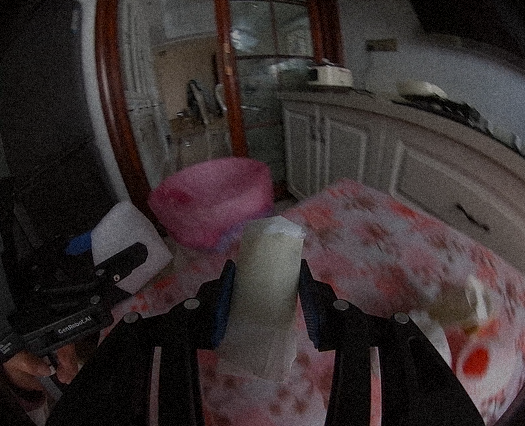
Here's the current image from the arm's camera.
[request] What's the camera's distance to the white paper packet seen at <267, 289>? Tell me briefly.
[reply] 0.3 feet.
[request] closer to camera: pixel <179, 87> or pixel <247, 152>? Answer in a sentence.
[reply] Pixel <247, 152> is nearer the lens.
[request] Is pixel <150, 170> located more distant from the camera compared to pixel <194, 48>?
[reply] no
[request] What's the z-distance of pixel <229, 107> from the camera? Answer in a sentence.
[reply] It's about 3.8 feet away.
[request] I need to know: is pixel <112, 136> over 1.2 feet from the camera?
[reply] yes
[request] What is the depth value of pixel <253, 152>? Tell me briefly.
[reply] About 4.7 feet.
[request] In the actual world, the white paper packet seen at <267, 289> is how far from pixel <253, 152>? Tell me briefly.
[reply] Around 4.6 feet.
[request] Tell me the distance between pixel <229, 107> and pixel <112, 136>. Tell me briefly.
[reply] Around 2.4 feet.
